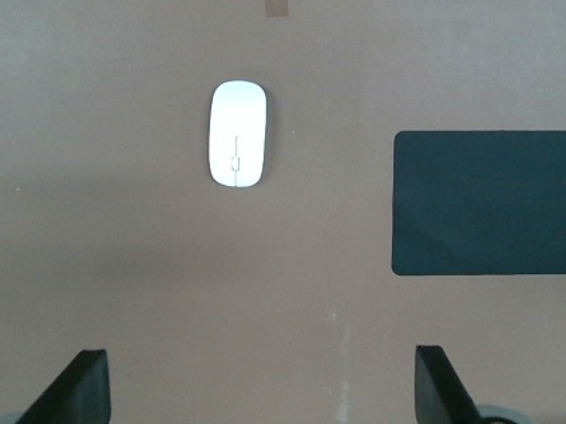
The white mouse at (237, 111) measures 6 centimeters across.
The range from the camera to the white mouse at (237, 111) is 54 centimeters.
